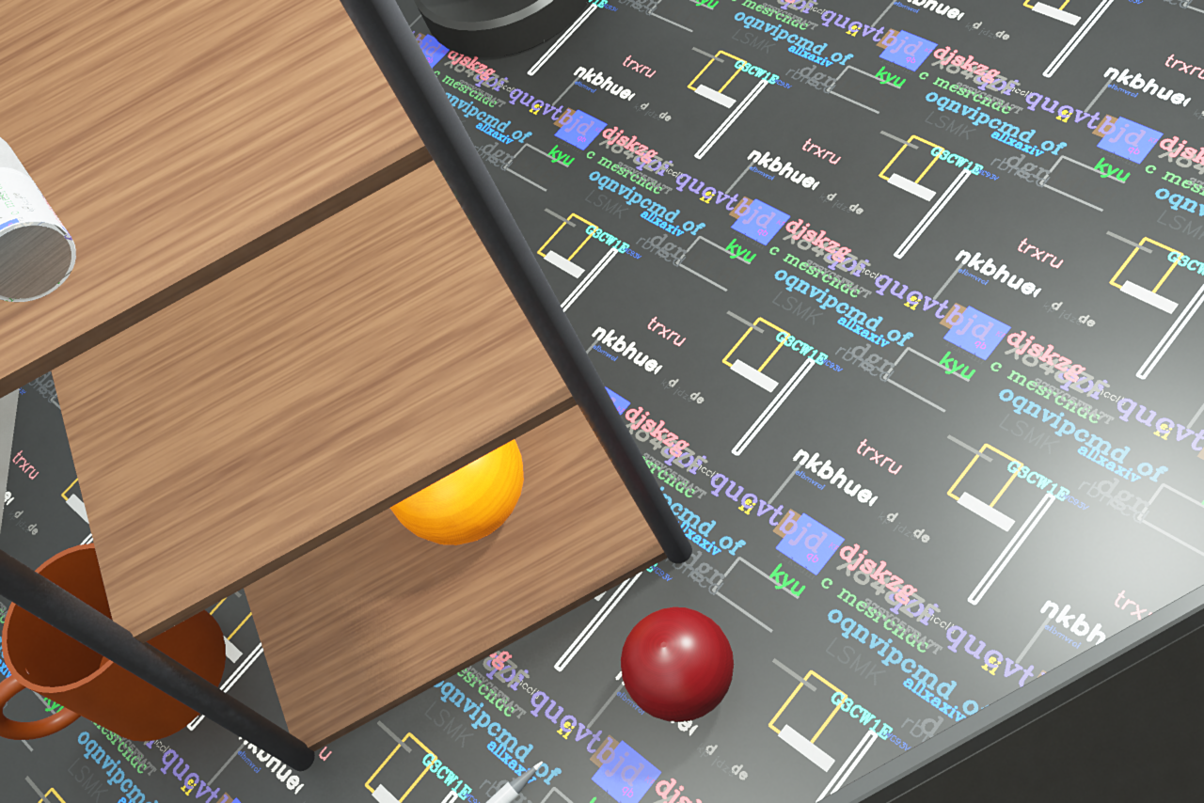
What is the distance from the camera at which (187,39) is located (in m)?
0.534

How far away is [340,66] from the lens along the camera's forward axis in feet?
1.647

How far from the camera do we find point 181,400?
2.212 feet

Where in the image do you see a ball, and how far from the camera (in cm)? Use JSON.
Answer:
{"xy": [676, 664], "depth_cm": 67.2}

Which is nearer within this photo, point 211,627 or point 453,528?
point 453,528

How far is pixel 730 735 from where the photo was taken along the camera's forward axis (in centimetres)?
70.3

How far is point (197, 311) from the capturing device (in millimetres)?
700

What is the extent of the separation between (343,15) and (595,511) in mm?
346

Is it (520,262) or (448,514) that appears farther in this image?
(448,514)

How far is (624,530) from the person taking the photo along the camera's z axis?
76.8 centimetres

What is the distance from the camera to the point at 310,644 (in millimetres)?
787

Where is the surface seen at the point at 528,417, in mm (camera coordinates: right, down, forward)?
(-32, 7, 614)

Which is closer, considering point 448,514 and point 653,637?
point 653,637

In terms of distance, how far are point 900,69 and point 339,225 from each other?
39.1cm

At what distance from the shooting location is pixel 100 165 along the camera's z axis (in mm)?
511

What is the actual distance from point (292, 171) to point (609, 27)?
0.539 meters

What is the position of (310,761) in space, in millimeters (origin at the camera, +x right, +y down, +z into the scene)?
(-158, 195, 757)

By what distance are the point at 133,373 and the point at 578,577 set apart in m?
0.256
